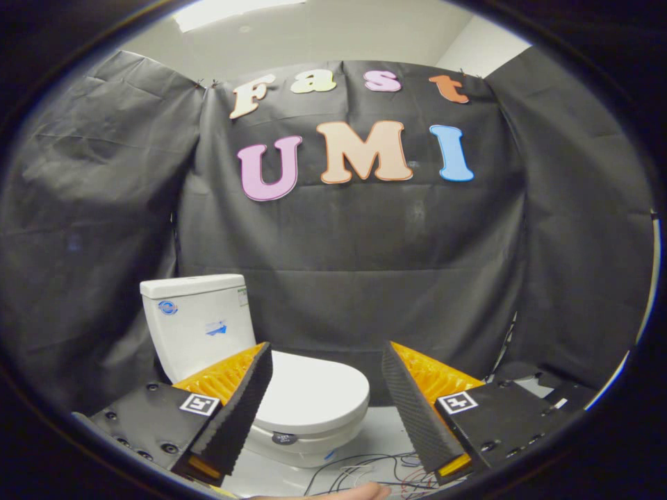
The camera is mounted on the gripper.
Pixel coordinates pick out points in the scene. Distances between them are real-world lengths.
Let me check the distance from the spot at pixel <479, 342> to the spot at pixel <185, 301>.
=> 110.1 cm
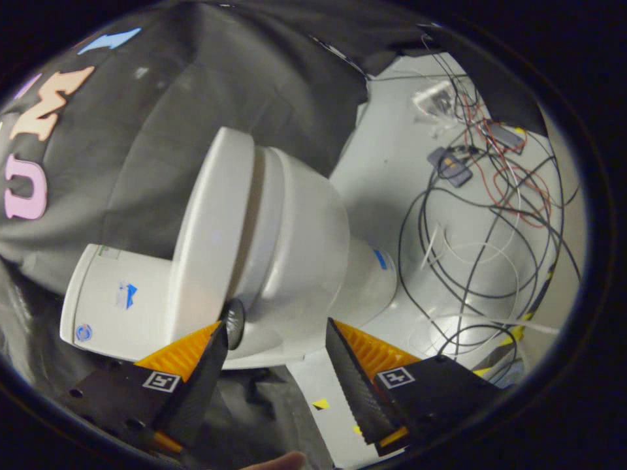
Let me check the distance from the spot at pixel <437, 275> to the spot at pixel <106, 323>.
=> 68.1 cm
